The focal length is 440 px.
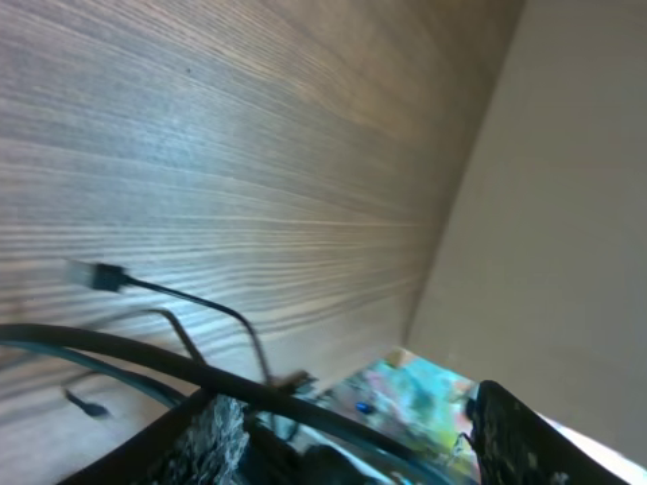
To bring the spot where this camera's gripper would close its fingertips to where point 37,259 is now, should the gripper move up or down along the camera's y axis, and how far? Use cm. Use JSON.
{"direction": "up", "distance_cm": 2.4}

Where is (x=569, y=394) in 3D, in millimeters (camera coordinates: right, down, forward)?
(454, 280, 762)

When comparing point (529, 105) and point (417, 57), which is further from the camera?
point (529, 105)

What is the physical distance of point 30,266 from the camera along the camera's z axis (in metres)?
0.275

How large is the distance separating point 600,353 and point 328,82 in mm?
675

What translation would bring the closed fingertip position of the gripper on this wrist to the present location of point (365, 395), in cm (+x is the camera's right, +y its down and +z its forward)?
(24.5, 86.1, 244.4)

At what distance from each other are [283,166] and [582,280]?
24.22 inches

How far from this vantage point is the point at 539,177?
2.557ft

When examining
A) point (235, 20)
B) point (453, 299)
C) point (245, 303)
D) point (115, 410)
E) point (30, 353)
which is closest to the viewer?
point (30, 353)

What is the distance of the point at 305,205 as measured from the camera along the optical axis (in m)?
0.470

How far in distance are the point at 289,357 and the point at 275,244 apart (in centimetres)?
18.1

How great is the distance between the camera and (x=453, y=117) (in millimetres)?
705

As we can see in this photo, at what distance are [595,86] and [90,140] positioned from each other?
0.795m

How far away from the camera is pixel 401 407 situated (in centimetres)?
243.3

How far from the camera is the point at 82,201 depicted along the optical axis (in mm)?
284

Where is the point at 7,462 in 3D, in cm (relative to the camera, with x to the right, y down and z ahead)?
(-21.0, 14.8, 31.0)

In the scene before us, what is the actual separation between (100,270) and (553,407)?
800 mm

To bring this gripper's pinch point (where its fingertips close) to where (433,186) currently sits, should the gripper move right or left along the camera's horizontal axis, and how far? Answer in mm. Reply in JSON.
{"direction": "right", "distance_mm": 183}

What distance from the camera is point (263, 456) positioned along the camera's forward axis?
0.457 metres

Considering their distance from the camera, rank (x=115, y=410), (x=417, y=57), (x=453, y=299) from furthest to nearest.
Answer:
1. (x=453, y=299)
2. (x=417, y=57)
3. (x=115, y=410)

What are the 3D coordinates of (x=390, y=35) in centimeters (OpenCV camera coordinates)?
(7.5, -23.0, 48.0)

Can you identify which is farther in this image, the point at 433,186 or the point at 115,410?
the point at 433,186

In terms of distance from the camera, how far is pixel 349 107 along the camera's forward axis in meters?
0.470

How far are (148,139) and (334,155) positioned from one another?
0.220 metres

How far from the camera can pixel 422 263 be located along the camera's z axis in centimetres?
84.1

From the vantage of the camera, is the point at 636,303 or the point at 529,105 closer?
the point at 636,303

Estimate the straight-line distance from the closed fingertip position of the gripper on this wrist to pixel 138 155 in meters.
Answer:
0.261
